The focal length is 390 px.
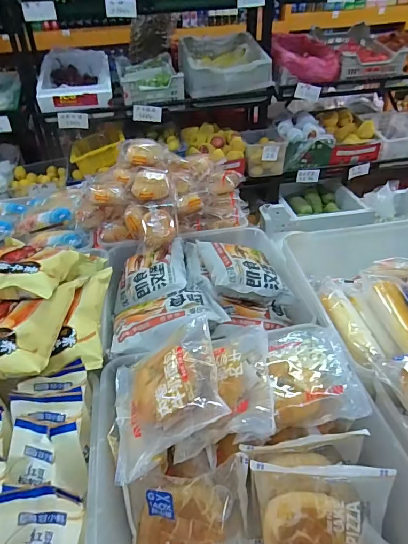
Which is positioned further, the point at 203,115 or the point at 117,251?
the point at 203,115

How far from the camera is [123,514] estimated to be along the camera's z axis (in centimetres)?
39.0

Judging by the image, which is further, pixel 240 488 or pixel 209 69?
pixel 209 69

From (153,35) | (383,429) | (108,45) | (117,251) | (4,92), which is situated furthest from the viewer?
(108,45)

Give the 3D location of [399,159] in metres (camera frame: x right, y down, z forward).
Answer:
(0.821, -0.473, 1.648)

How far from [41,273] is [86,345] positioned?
104 millimetres

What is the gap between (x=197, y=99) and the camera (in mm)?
1457

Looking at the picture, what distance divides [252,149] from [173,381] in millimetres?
1387

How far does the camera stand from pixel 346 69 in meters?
1.40

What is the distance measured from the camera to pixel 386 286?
537 millimetres

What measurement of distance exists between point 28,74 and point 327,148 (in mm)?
1160

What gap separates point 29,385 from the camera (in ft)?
1.45

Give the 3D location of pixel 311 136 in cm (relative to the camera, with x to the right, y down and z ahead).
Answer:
(43.3, -54.7, 157.7)

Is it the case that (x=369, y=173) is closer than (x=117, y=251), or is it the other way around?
(x=117, y=251)

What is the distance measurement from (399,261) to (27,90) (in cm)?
137.9

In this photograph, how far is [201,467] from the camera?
433 mm

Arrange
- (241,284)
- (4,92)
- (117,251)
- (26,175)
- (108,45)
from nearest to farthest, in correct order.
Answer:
(241,284), (117,251), (4,92), (26,175), (108,45)

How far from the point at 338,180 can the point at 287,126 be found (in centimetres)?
44.6

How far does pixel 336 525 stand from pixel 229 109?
1660mm

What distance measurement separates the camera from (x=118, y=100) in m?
1.56

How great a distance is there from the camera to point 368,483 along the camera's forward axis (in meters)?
0.37

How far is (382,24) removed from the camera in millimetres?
1695

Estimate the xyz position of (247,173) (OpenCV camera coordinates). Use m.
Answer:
(0.188, -0.424, 1.696)
